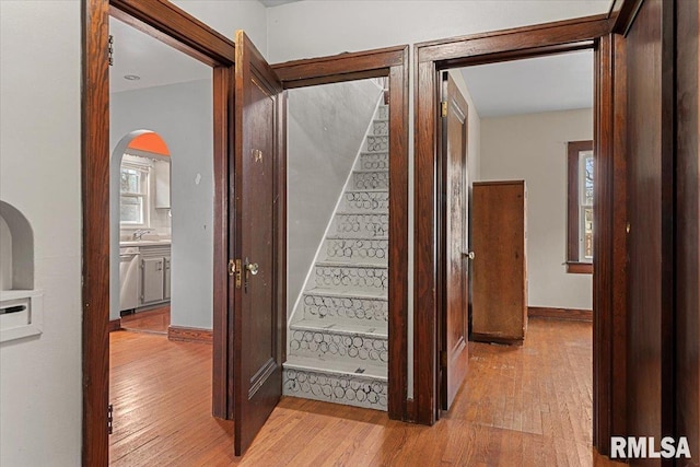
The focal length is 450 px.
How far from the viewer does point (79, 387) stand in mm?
1630

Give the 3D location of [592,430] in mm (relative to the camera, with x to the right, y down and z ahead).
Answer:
(1326, 1078, 2447)

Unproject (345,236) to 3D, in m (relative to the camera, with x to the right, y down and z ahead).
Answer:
(-0.04, 0.03, 4.00)

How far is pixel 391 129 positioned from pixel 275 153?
74cm

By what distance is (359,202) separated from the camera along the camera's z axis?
4.26 metres

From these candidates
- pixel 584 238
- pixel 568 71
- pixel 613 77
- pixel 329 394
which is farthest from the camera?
pixel 584 238

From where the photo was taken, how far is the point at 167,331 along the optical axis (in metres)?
4.66

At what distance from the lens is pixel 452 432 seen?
8.05 feet

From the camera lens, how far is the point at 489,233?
4520mm

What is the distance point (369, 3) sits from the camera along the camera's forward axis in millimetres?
2664

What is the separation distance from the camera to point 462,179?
130 inches

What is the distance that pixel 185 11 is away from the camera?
6.97 feet

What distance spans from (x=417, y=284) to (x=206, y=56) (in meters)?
1.70

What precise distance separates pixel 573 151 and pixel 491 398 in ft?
12.5

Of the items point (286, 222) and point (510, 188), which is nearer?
point (286, 222)

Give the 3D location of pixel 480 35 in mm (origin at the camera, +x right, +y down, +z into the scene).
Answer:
(705, -1067, 2410)

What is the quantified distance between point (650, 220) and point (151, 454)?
2466 mm

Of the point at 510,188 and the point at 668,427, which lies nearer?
the point at 668,427

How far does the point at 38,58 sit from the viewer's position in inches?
58.9

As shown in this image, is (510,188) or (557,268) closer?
(510,188)

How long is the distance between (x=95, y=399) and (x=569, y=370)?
331cm

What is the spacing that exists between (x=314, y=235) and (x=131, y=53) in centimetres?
219

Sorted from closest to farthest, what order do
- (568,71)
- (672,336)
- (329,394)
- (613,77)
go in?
1. (672,336)
2. (613,77)
3. (329,394)
4. (568,71)
